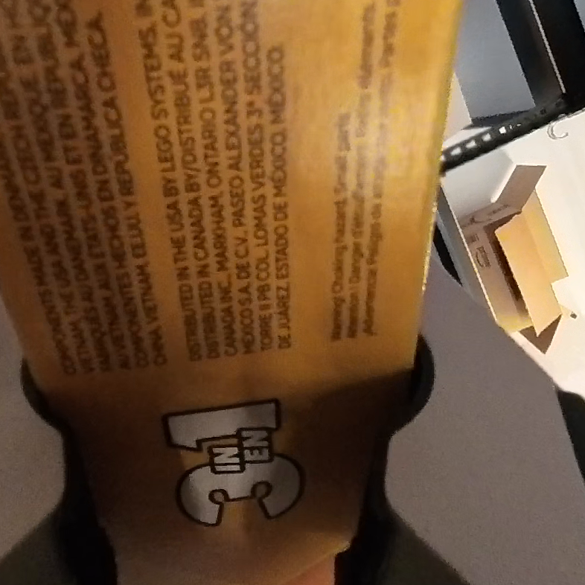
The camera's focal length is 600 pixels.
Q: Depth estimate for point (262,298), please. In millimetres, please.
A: Roughly 77 mm.
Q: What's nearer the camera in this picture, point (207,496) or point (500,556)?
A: Point (500,556) is in front.
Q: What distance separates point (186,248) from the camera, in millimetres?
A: About 71 mm from the camera.
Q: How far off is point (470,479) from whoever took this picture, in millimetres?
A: It's about 77 mm away.
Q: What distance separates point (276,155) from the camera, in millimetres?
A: The depth is 67 mm.
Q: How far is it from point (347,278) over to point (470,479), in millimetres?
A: They're about 29 mm apart.
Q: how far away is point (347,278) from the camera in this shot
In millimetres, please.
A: The depth is 78 mm.
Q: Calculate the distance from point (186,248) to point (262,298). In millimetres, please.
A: About 12 mm, straight-line.
